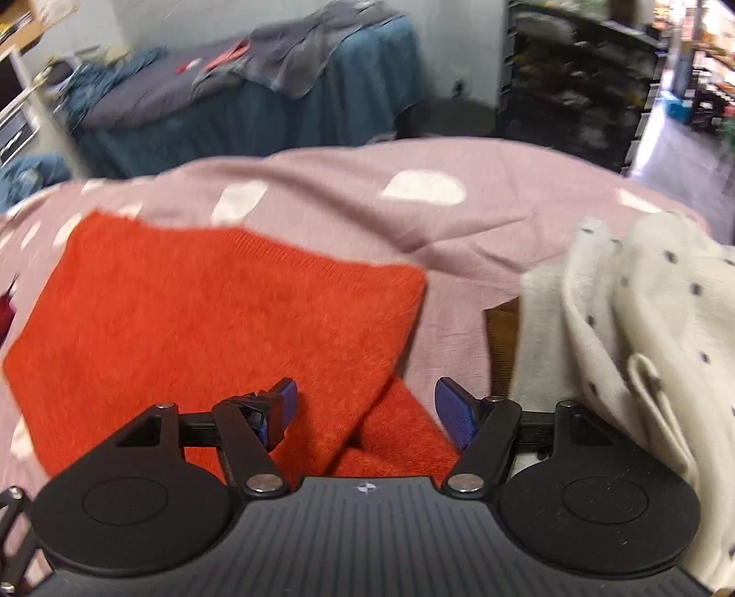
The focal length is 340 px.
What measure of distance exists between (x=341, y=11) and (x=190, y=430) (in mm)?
1026

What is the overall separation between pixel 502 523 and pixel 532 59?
2.622 feet

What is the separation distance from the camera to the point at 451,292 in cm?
18.0

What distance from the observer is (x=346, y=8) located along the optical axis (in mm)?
718

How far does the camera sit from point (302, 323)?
0.19 meters

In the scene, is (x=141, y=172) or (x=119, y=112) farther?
(x=141, y=172)

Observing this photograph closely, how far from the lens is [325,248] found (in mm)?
244

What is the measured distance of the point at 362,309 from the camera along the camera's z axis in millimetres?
187

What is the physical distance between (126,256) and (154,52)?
214.6cm

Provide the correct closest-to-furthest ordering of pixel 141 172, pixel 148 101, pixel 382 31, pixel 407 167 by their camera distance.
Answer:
1. pixel 407 167
2. pixel 382 31
3. pixel 148 101
4. pixel 141 172

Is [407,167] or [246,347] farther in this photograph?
[407,167]

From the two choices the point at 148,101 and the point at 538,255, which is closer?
the point at 538,255

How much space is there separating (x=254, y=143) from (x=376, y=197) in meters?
0.69

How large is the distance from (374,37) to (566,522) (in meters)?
0.95

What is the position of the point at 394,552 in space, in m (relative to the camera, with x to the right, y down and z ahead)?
(0.004, 0.037, 0.041)

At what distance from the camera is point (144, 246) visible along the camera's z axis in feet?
0.88

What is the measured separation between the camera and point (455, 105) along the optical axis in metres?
0.89

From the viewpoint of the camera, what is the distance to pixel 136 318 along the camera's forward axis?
21.9 cm

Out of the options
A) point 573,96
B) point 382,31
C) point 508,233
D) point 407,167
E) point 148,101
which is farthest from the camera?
point 148,101

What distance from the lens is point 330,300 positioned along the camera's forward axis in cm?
19.6

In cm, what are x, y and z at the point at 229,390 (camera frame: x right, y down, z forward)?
(-7.8, 4.8, 17.4)

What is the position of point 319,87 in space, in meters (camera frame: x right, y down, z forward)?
(-0.116, -0.492, 0.664)

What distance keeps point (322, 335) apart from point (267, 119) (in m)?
0.73
